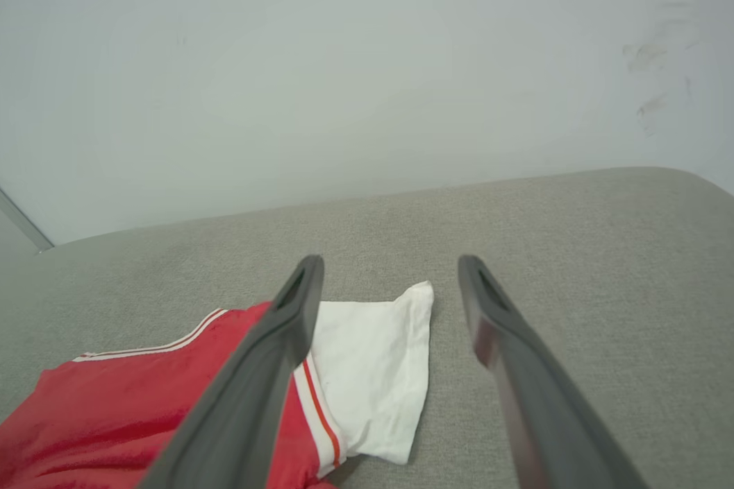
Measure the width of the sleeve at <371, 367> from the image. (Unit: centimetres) Roughly 9cm.
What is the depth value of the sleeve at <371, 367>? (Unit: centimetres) 25cm from the camera.
